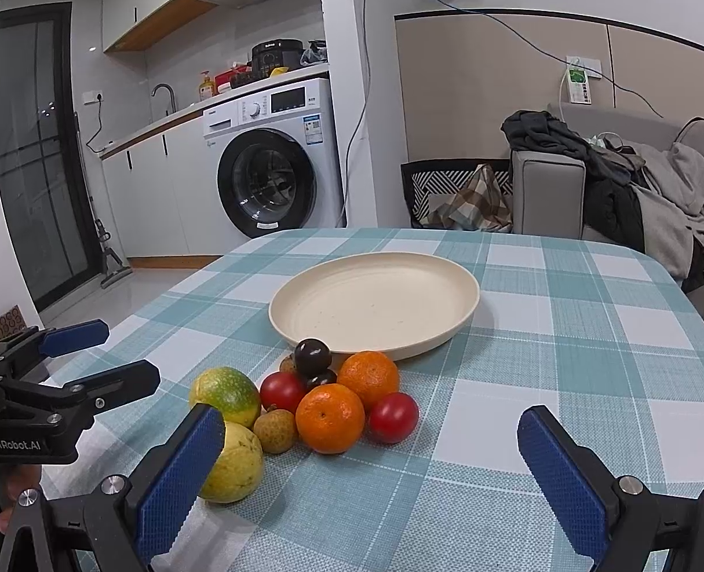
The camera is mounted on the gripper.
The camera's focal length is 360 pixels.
Between the brown longan at <275, 431> and the spot at pixel <123, 528>, what's closest to the camera?
=> The spot at pixel <123, 528>
Between the empty cream plate at <375, 300> and the spot at pixel <164, 502>, what's closest to the camera?
=> The spot at pixel <164, 502>
Between the spot at pixel <229, 113> and the spot at pixel <452, 200>, what's closest to the camera?
=> The spot at pixel <229, 113>
Between the spot at pixel <349, 121> and the spot at pixel <502, 338>, what's closest to the camera?
=> The spot at pixel <502, 338>
